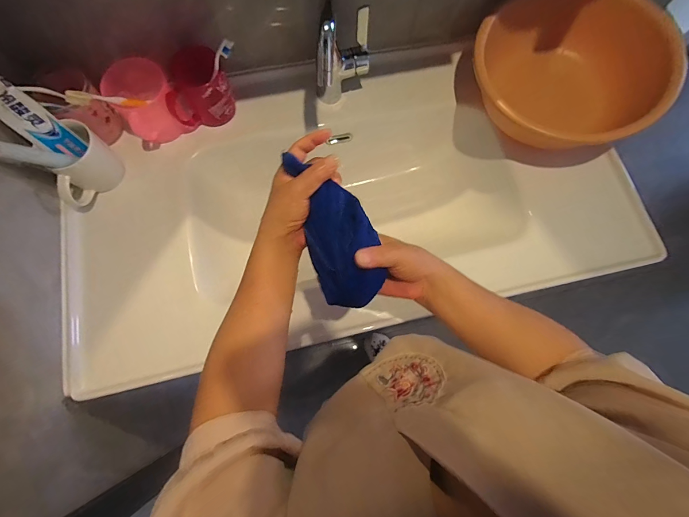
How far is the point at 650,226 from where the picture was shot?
22.27 inches

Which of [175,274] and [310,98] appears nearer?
[175,274]

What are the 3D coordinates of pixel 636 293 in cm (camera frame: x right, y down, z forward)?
(132.3, 16.0, 147.1)

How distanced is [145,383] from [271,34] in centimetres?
64.9

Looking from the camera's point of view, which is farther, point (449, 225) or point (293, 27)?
point (449, 225)

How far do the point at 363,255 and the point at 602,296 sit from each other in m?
1.77

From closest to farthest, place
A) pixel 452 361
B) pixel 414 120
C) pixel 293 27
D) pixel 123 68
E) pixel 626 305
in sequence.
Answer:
pixel 452 361 < pixel 123 68 < pixel 293 27 < pixel 414 120 < pixel 626 305

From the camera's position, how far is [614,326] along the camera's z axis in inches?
62.38

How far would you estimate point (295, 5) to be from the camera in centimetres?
56.9

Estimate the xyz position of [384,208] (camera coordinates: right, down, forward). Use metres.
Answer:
(0.093, -0.115, 0.753)

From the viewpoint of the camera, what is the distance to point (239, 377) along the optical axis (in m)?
0.31

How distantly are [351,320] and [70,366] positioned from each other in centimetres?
42.0

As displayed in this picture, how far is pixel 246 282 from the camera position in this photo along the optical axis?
1.141ft

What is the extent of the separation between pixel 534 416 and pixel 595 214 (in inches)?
20.17

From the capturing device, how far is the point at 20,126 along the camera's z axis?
0.46 metres

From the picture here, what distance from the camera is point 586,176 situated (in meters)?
0.61

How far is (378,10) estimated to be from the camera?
1.965ft

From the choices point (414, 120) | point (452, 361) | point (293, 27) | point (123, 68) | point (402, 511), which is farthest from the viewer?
point (414, 120)

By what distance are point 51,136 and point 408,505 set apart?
0.66 meters

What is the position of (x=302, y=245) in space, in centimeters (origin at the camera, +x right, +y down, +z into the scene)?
(-4.8, -1.5, 37.0)

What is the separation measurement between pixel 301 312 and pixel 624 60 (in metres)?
0.71

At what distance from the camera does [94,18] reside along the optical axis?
0.50 meters

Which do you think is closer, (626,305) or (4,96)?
(4,96)
